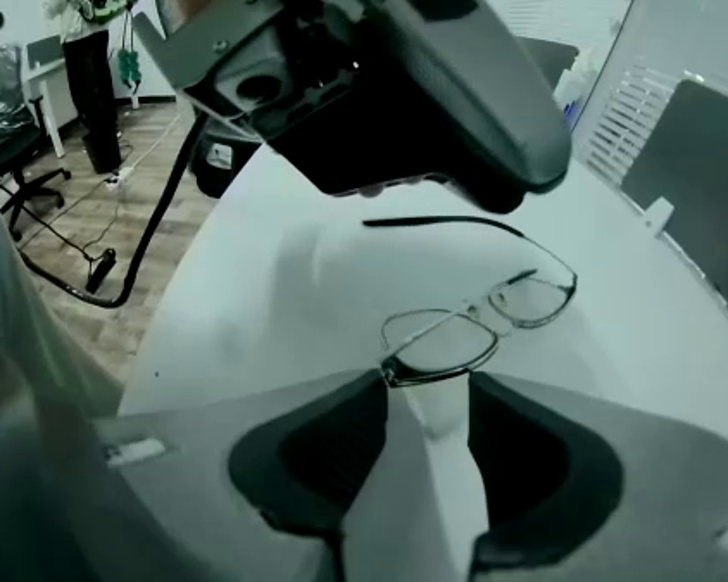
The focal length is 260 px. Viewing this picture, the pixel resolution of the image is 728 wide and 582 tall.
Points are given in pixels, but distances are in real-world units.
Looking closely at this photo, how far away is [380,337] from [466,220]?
0.140 meters

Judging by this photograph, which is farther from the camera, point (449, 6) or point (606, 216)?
point (606, 216)

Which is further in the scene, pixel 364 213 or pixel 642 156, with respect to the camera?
pixel 642 156

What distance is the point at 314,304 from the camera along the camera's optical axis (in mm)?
150

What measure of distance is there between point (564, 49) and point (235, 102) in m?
0.802

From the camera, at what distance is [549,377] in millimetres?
130

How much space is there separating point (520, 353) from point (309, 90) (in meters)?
0.193

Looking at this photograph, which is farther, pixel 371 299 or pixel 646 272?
pixel 646 272

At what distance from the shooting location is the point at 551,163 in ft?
0.241

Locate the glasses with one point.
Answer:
(532, 297)

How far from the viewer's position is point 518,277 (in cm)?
17.7

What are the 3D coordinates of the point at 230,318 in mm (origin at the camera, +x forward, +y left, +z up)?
(139, 71, -16)

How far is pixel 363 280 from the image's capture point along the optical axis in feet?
0.535

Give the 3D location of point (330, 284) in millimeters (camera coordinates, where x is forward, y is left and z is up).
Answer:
(159, 20, 4)

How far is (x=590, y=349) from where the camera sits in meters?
0.140

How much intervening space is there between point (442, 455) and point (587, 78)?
2.436 ft

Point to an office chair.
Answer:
[0, 133]

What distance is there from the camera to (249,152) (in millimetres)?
548

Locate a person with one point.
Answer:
[92, 14]

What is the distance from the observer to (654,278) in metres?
0.189
